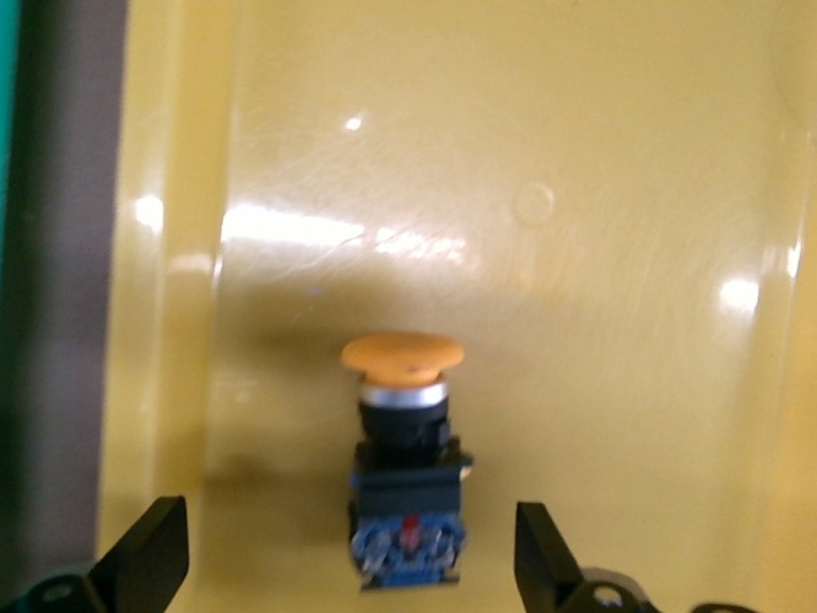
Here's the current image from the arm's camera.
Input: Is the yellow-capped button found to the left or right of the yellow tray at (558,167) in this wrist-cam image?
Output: left
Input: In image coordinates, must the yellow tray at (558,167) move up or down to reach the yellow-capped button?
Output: down
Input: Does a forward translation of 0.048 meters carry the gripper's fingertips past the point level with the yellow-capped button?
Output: Yes.
